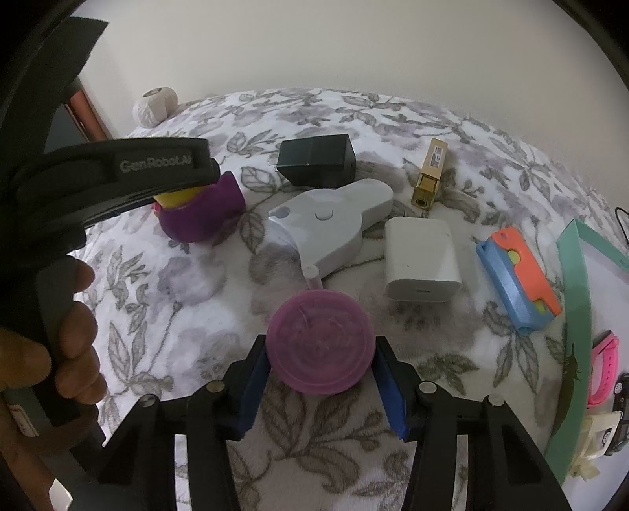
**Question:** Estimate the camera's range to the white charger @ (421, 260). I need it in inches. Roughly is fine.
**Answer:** 5 in

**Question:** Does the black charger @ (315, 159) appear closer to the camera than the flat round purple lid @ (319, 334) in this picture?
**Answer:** no

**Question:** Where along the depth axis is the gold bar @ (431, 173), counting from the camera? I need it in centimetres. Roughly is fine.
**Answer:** 15 cm

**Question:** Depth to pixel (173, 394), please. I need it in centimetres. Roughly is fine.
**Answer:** 12 cm

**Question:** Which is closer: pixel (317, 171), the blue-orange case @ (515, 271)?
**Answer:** the blue-orange case @ (515, 271)

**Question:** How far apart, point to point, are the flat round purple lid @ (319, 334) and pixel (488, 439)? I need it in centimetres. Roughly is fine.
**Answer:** 8 cm

